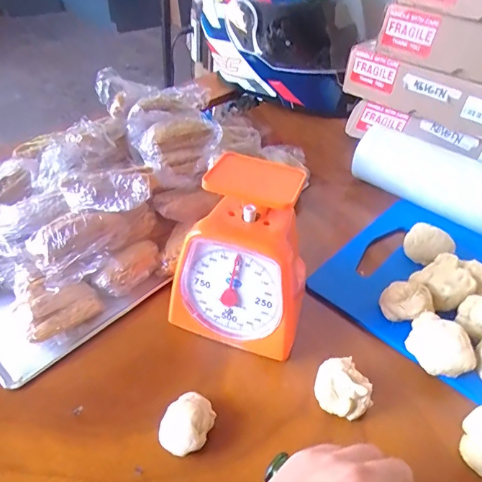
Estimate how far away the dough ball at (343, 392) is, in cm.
35.2
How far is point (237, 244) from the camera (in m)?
0.333
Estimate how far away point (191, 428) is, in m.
0.318
